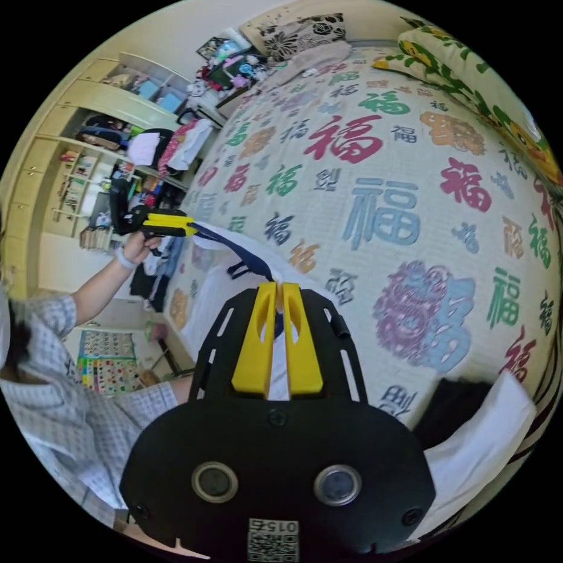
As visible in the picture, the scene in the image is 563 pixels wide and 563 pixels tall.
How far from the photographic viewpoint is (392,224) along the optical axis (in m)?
0.210

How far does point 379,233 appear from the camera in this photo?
22.0 centimetres

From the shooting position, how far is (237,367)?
2.49 inches

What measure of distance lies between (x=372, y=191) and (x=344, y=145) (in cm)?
13.6

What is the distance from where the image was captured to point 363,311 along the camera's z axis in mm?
219

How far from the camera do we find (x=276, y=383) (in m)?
0.273

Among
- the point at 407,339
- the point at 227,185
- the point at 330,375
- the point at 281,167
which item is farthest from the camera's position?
the point at 227,185

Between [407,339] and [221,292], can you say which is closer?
[407,339]

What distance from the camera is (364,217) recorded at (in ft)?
0.770

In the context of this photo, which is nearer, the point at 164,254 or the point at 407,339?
the point at 407,339

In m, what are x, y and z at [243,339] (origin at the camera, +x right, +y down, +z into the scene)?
(-0.018, 0.027, 0.076)

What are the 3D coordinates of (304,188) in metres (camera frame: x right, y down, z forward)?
(0.045, -0.183, 0.304)

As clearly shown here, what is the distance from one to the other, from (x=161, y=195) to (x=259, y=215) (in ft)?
6.526

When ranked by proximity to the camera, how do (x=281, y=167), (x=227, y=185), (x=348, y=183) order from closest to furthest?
(x=348, y=183)
(x=281, y=167)
(x=227, y=185)

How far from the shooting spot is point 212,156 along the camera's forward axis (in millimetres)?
623

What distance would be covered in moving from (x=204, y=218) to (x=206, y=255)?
0.483 ft

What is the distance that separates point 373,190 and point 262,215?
229 mm

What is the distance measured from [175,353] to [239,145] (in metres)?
1.673

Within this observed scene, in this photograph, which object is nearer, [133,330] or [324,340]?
[324,340]

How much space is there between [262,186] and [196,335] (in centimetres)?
44.0

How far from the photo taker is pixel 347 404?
46mm

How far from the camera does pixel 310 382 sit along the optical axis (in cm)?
5.8

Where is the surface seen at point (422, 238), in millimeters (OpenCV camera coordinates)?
(197, -62, 185)
